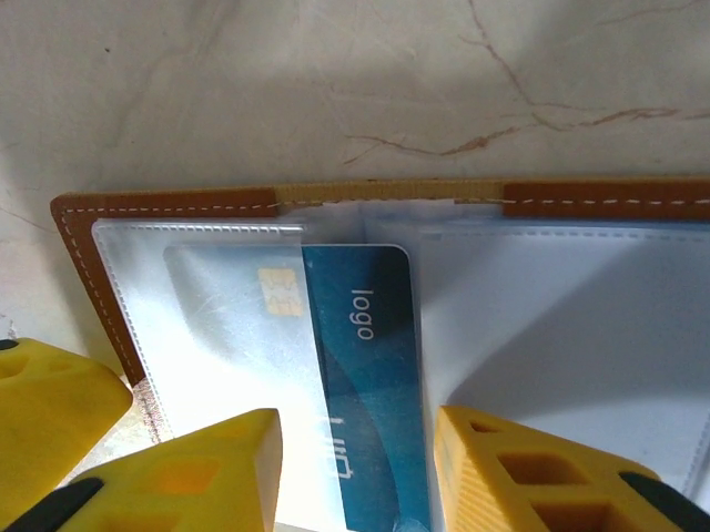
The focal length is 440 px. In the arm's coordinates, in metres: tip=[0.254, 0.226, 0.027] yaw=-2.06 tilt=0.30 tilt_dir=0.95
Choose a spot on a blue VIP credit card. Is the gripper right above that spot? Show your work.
Blue VIP credit card: at (358, 283)
Where the gripper would land: (364, 412)
Error right in the image ≈ 0.000 m
Error up in the image ≈ 0.033 m
Image right, in the arm's axes = (cos(yaw), sin(yaw)) = (cos(-2.06), sin(-2.06)) = (-0.470, -0.883)
Image up, in the arm's axes = (-sin(yaw), cos(yaw)) = (0.883, -0.470)
Move = error right × image right + error up × image up = 0.000 × (-0.470, -0.883) + 0.033 × (0.883, -0.470) = (0.029, -0.016) m
Target = tip + move = (0.254, 0.226) + (0.029, -0.016) = (0.283, 0.210) m
Length of the move = √(0.029² + (-0.016)²) = 0.033 m
Lined up (within 0.02 m)? 0.033 ≥ 0.02, so no
